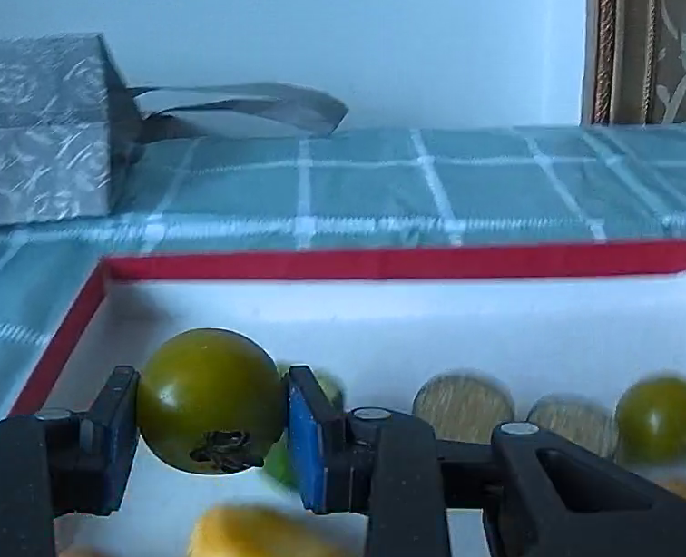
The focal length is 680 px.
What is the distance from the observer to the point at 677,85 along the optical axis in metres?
0.628

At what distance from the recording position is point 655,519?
7.5 centimetres

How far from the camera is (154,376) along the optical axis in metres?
0.134

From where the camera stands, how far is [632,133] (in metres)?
0.564

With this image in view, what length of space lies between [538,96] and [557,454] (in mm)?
682

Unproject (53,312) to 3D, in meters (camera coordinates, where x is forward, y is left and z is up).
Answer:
(0.326, 0.147, -0.019)

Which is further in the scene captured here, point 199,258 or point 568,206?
point 568,206

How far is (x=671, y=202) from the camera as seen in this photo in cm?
43.7

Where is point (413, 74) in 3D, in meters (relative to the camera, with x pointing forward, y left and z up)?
(0.693, -0.079, 0.211)

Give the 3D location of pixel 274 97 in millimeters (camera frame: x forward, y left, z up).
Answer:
(500, 50, 136)

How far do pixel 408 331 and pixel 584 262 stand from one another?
0.095 m

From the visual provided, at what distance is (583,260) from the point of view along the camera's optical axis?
0.322 metres

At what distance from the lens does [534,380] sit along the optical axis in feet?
0.928

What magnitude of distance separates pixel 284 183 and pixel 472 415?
27.5cm

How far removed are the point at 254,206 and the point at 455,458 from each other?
13.59 inches

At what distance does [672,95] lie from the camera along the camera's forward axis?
0.633 metres

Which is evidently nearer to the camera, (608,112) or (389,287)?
(389,287)

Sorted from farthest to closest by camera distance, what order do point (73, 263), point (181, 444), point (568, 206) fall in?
point (568, 206) → point (73, 263) → point (181, 444)

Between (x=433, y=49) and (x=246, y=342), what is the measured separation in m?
0.606

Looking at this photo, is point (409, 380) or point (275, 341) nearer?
point (409, 380)

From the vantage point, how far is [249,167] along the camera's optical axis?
48.6cm

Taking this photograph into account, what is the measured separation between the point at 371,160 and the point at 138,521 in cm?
34.1

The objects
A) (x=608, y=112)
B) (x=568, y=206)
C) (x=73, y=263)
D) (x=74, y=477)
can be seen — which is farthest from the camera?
(x=608, y=112)
